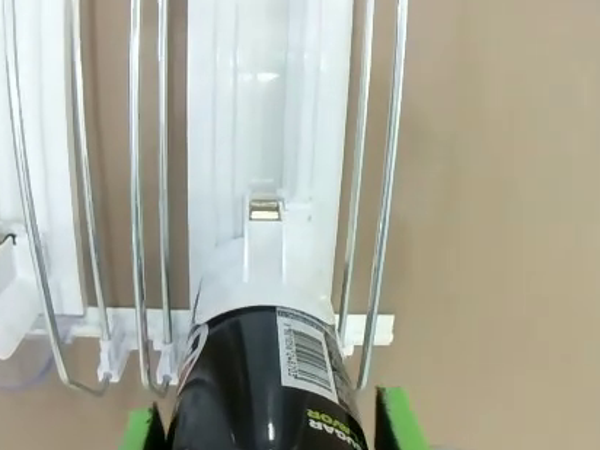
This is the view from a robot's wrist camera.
(1) Let me know the depth of point (144, 112). Give it in millimetres.
Solution: 210
(2) Estimate the camera's range to the white dispenser near (261, 73). Give it in millimetres.
Solution: 206
(3) Depth check: which is nearer the camera, point (114, 82) or point (125, 305)?
Solution: point (114, 82)
(4) Tell me the distance from the viewpoint to point (548, 56). Give it in millimetres.
Solution: 218
(5) Can you tell how far point (491, 251) is from the camera (millimetres)?
Solution: 247
(6) Length of the straight line joining point (491, 251) and the white dispenser near (261, 73) (millimetres)?
Solution: 137
